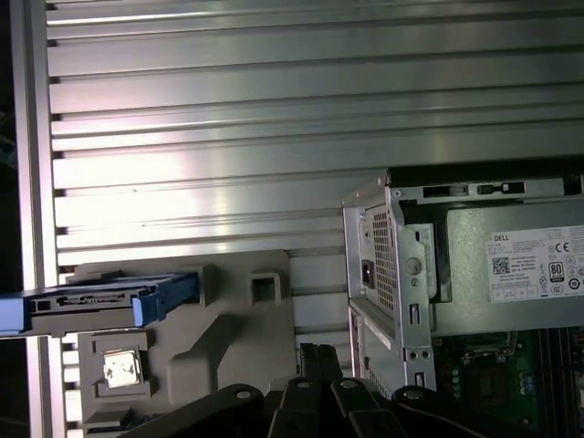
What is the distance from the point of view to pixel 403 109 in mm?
383

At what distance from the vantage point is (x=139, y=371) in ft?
1.14

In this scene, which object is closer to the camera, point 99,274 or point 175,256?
point 99,274

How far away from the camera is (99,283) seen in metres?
0.32

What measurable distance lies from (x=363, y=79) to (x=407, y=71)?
0.05m

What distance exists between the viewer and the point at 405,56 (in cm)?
38.5

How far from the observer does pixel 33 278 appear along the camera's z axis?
36.7cm

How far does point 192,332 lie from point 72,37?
0.34 metres

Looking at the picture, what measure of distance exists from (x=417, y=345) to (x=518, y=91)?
1.087ft

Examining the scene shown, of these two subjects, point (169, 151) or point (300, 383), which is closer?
point (300, 383)

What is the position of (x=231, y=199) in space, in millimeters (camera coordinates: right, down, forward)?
(-63, -25, 375)

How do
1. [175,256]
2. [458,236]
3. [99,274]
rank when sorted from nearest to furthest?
[458,236], [99,274], [175,256]

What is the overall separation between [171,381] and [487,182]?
0.23 metres

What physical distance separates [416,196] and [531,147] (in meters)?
0.26

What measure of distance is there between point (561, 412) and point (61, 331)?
44.4 centimetres

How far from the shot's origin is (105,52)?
37.8 centimetres

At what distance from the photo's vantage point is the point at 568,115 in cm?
38.7

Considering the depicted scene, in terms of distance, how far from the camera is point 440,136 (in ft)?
1.25

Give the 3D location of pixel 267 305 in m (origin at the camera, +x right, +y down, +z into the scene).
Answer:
(-0.025, 0.083, 0.367)

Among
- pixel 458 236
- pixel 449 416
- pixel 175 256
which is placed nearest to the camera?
pixel 449 416

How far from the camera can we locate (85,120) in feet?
1.23

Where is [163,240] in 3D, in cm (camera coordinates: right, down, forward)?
(-13.3, 1.7, 37.2)

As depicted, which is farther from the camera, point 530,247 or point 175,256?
point 175,256
